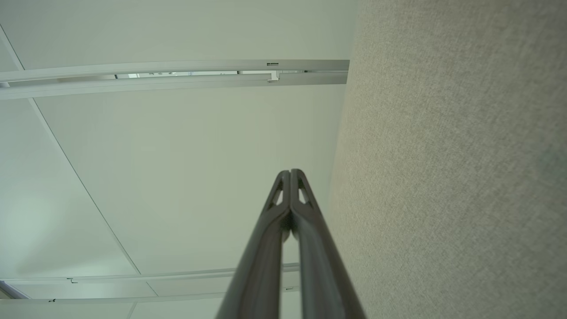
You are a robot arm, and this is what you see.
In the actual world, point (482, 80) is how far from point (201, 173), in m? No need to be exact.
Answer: ~0.80 m
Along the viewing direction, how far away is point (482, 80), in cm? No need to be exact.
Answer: ~12 cm
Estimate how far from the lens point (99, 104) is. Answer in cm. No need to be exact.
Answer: ~64 cm
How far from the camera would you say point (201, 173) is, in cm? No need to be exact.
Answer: ~80 cm
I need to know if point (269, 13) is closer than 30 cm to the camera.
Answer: Nope
